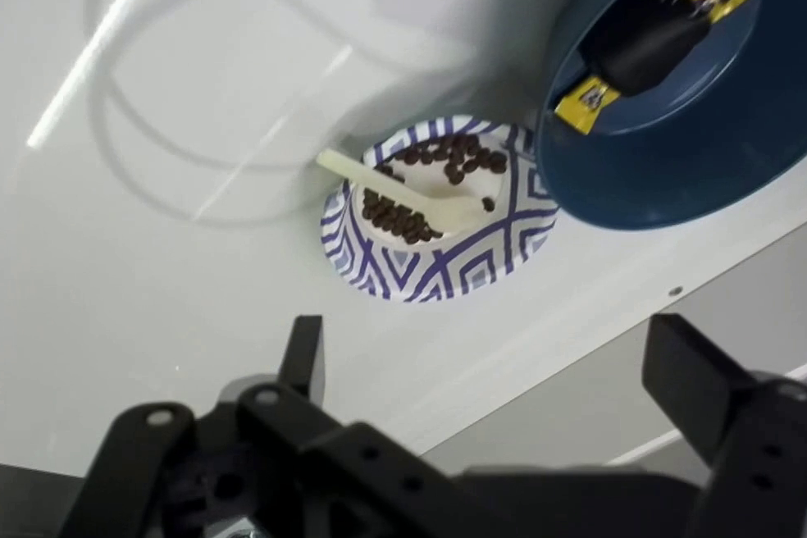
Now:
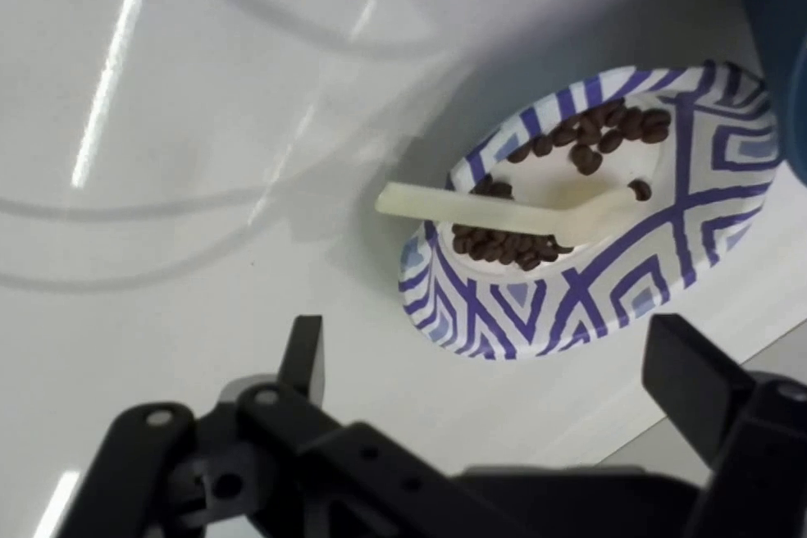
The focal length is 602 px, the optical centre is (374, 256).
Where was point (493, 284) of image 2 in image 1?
[384, 247]
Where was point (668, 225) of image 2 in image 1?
[502, 231]
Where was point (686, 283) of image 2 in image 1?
[507, 270]
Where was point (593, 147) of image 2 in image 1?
[459, 167]
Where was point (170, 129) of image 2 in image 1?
[203, 92]
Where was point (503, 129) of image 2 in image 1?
[396, 134]
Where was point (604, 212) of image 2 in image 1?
[463, 212]
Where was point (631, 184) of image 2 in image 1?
[482, 199]
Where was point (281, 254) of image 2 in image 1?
[249, 192]
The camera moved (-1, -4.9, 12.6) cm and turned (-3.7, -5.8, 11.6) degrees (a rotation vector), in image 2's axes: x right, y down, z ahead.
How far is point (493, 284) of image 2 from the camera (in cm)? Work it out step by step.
Same point in image 1: (384, 247)
Lens distortion: small
Corrected for the turn = (384, 247) rotated by (3.7, 5.8, -11.6) degrees = (439, 200)
Disparity in y = 200 - 284 = -84 px
Pixels from centre = 200 - 256 = -56 px
Depth = (focal length * move down - pixels from centre * move ahead) / disparity = (602 * (-4.9) - (-56) * 12.6) / (-84) = (-2949.8 - (-705.6)) / (-84) = -2244.2 / (-84) = 26.7 cm
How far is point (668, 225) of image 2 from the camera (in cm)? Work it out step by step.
Same point in image 1: (502, 231)
Lens distortion: small
Corrected for the turn = (502, 231) rotated by (3.7, 5.8, -11.6) degrees = (556, 159)
Disparity in x = 556 - 668 = -112 px
Pixels from centre = 556 - 374 = 182 px
Depth = (focal length * move right - pixels from centre * move ahead) / disparity = (602 * (-1) - 182 * 12.6) / (-112) = (-602 - 2293.2) / (-112) = -2895.2 / (-112) = 25.8 cm
